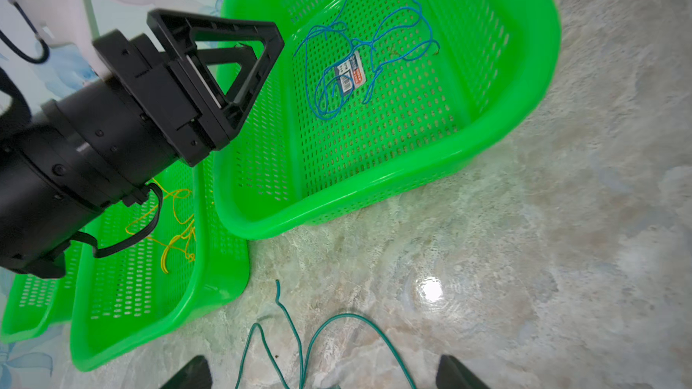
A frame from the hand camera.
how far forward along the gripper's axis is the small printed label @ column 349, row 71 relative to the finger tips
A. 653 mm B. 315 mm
B
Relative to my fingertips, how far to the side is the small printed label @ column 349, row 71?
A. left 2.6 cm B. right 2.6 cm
B
